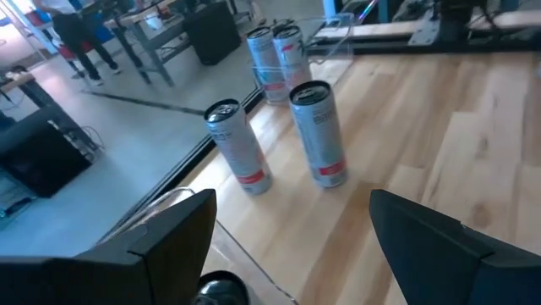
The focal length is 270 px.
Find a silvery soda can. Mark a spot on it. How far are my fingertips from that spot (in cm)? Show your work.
Where the fingertips would meet: pixel (297, 202), depth ≈ 11.0 cm
Silvery soda can: pixel (288, 42), depth ≈ 52.1 cm
Forward = object depth − fingertip depth = 52.1 − 11.0 = 41.1 cm
Right of the fingertips ≈ 2.1 cm
Down from the fingertips ≈ -23.2 cm
Total distance = √(forward² + right² + down²) = √(41.1² + 2.1² + (-23.2)²) = 47.2 cm
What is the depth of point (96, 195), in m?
2.312
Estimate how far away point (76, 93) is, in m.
4.306
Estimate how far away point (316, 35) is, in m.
0.743
